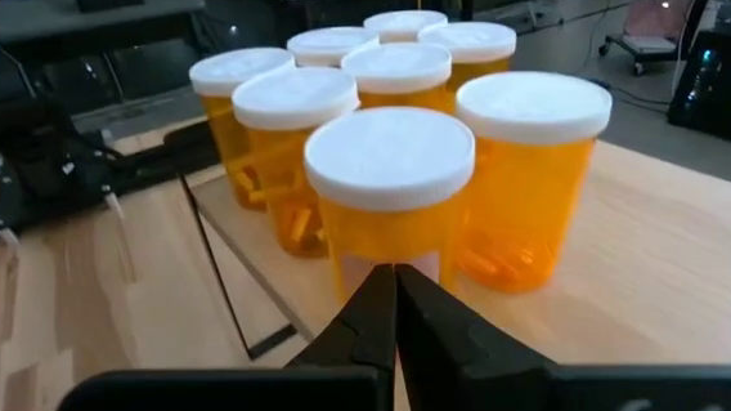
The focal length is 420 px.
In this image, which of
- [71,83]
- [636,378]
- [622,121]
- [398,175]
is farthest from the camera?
[71,83]

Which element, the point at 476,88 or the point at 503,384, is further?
the point at 476,88

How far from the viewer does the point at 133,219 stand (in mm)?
459

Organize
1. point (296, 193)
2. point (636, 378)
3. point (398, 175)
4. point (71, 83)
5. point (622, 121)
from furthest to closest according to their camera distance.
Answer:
point (71, 83), point (622, 121), point (296, 193), point (398, 175), point (636, 378)

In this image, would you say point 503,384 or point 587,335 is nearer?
point 503,384

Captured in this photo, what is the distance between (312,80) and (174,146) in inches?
18.70

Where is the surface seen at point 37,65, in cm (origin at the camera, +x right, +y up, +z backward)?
(-55.4, 23.7, -69.5)

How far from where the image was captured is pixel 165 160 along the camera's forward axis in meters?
0.540

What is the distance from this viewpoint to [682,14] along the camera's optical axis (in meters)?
2.815

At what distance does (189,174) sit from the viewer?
53.2 cm

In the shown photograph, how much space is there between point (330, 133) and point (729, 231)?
165 mm

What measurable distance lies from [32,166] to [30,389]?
0.861ft

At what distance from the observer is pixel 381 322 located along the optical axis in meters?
0.072

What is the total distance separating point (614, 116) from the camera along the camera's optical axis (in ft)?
7.840

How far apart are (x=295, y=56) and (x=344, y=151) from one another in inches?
3.93

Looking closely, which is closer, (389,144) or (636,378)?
(636,378)

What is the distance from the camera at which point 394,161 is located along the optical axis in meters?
0.103

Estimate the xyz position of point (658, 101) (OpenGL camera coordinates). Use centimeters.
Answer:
(172.2, 61.3, -247.1)

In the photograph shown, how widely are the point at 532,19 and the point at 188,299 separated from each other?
4.166m

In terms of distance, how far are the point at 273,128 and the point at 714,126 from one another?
2724 mm

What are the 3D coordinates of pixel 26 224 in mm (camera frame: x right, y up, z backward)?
(-369, -21, -445)

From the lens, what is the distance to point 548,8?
12.931 ft

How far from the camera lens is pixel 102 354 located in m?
0.315
